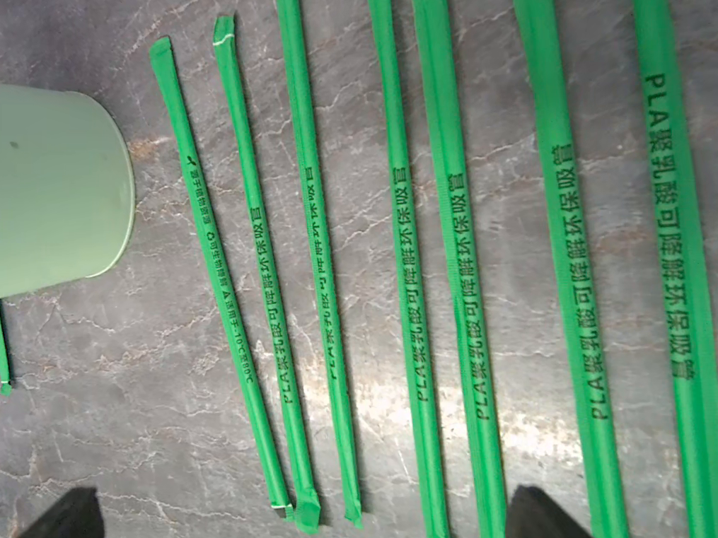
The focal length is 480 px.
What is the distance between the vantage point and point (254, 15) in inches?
8.11

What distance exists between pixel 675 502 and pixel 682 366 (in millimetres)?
48

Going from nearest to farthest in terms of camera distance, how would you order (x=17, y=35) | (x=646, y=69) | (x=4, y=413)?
(x=646, y=69)
(x=17, y=35)
(x=4, y=413)

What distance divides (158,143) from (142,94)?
0.085ft

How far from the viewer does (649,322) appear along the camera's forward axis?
6.81 inches

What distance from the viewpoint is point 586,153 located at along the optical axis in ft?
0.557

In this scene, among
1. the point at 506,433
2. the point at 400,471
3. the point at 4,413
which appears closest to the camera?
the point at 506,433

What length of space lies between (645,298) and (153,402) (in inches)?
9.84

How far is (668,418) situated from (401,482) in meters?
0.104

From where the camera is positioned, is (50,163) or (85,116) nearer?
(50,163)

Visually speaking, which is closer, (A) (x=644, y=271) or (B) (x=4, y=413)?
(A) (x=644, y=271)

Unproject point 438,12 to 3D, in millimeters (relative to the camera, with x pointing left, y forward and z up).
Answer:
(-28, 175, 88)

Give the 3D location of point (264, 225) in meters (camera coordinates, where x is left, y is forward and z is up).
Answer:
(0.045, 0.221, 0.020)

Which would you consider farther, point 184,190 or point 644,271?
point 184,190

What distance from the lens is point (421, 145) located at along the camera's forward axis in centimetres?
19.0

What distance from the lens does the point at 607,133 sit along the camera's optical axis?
0.547 ft

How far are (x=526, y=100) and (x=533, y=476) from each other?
13.2cm

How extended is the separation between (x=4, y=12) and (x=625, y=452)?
1.286 ft

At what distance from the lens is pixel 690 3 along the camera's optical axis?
152mm

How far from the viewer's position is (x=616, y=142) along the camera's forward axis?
0.166 meters

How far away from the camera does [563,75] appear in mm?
166

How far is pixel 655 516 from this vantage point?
0.183m

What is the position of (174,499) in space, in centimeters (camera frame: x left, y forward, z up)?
(11.4, 28.3, -13.1)
